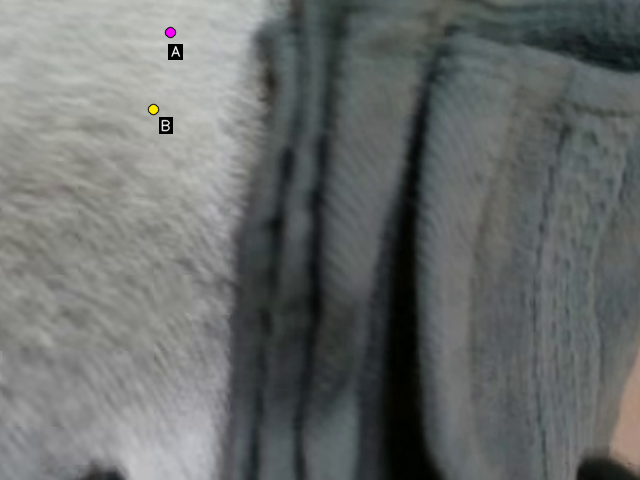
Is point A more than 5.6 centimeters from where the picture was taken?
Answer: Yes
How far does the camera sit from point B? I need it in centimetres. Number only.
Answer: 10.3
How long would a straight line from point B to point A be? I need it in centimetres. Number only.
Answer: 1.1
